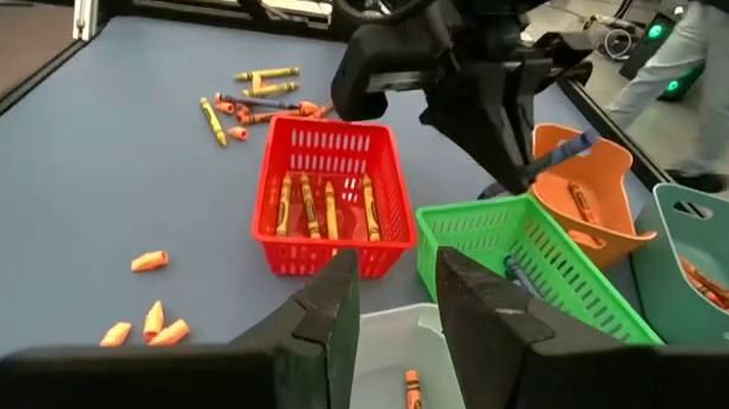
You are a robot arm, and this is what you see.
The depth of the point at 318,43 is sixty-four centimetres.
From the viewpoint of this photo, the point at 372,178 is thirty-nine centimetres away.
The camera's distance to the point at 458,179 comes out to forty-three centimetres.
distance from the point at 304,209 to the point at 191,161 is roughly thirteen centimetres
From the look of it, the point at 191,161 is thirty-eight centimetres from the camera.
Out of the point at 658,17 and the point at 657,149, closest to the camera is the point at 657,149.
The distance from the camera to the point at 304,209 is thirty-five centimetres.
